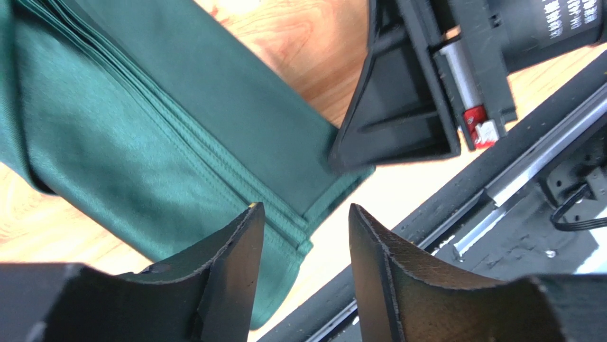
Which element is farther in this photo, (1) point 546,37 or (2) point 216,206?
(2) point 216,206

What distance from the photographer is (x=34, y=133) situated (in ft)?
0.617

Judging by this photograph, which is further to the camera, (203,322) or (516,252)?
(516,252)

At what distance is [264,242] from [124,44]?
0.530 feet

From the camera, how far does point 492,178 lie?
0.275 meters

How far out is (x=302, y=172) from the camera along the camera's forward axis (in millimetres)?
229

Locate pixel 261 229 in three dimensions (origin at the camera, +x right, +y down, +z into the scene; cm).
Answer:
(-2.1, 2.5, 14.1)

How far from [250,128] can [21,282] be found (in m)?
0.193

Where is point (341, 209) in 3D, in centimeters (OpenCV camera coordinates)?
(2.6, 2.8, 23.9)

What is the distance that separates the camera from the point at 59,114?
0.626 feet

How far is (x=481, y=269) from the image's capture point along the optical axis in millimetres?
269

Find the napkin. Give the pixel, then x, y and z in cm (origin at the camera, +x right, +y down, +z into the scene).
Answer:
[142, 128], at (-10.9, -3.0, 20.2)

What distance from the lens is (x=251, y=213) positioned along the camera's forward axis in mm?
128

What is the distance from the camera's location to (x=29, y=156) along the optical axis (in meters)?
0.187

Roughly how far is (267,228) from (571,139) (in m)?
0.292

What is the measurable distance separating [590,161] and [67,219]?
429 millimetres

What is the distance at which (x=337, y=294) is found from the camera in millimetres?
244
